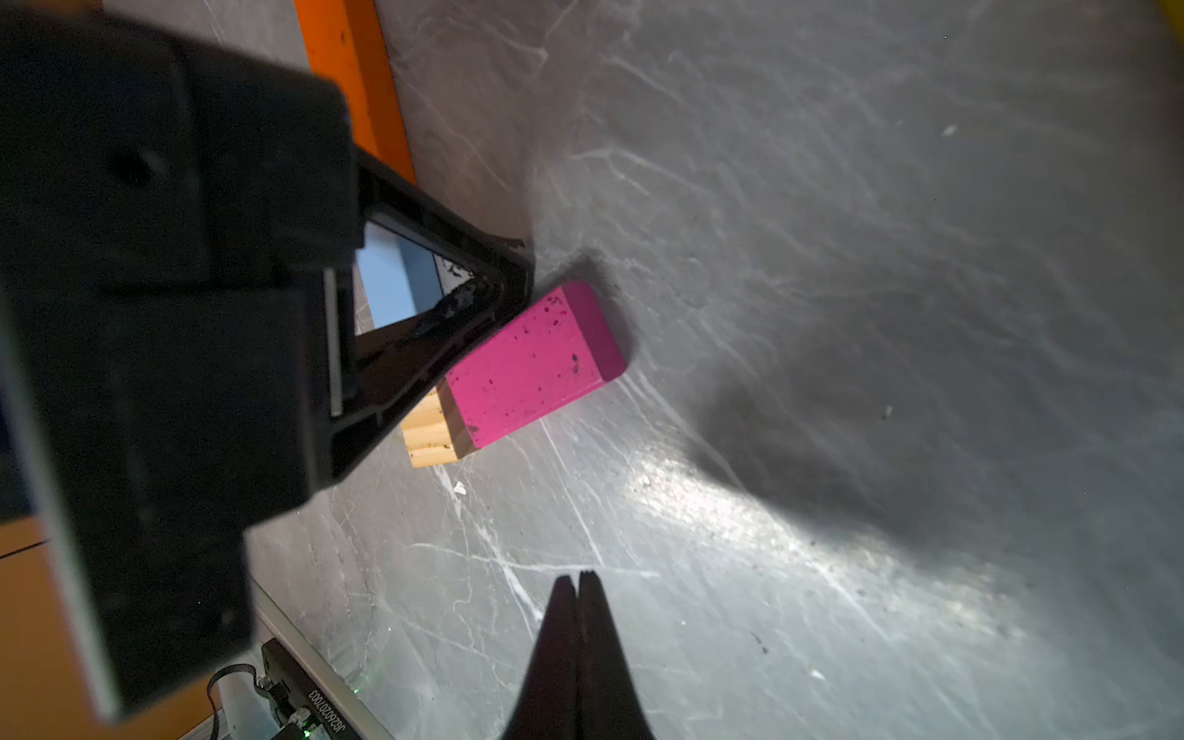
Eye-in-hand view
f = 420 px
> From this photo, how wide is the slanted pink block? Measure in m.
~0.028 meters
